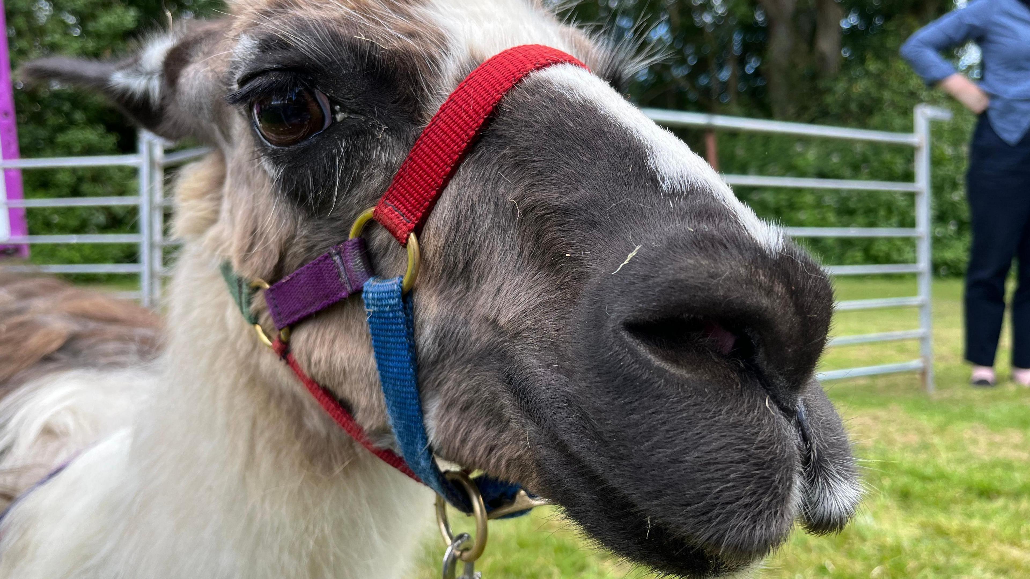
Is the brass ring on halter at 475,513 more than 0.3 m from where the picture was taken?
Yes.
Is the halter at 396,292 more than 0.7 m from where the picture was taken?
No.
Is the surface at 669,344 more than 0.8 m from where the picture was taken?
No.
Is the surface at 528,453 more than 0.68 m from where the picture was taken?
No.
